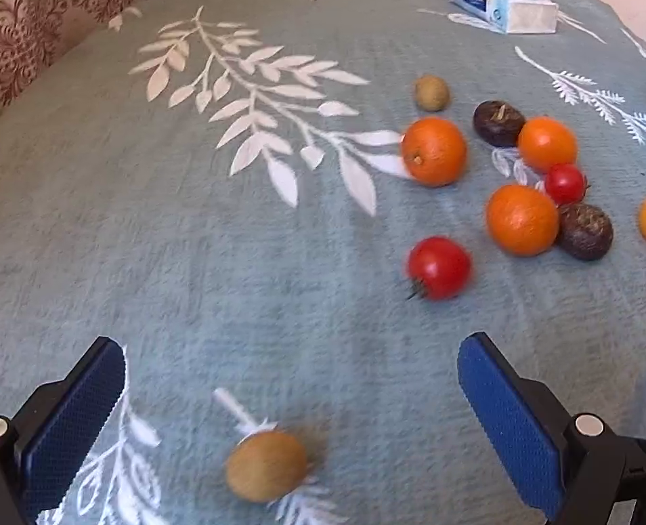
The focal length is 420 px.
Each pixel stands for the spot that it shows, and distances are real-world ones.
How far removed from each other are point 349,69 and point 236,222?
19.0 centimetres

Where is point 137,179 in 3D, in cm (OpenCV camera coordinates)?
(-11.4, -5.0, 23.4)

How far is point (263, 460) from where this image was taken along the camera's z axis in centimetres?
12.4

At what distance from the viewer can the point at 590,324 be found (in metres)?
0.172

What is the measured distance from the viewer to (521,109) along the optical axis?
0.967 ft

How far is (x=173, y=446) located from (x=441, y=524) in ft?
0.338

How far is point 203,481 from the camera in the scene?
13.3cm

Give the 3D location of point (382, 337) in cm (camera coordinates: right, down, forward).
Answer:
(2.5, 3.2, 17.5)

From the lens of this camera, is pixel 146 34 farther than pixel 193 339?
Yes

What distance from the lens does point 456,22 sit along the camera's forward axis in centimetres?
40.0

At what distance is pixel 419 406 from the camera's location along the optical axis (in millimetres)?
156

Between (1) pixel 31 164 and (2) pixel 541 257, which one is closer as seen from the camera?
(2) pixel 541 257

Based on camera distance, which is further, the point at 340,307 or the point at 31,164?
the point at 31,164

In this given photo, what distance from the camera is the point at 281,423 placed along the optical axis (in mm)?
151

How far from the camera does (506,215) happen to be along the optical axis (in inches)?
7.47

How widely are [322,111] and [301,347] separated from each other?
7.12 inches

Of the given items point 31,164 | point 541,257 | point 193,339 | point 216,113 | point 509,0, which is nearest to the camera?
point 193,339

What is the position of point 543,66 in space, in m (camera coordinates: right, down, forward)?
(0.228, -0.190, 0.344)

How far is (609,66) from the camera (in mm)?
364

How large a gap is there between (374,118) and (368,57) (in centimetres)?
10.0

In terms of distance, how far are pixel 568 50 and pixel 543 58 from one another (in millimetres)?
66

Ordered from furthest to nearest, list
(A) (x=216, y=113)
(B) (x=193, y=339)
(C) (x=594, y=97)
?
1. (C) (x=594, y=97)
2. (A) (x=216, y=113)
3. (B) (x=193, y=339)

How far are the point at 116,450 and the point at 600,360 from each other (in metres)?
0.212
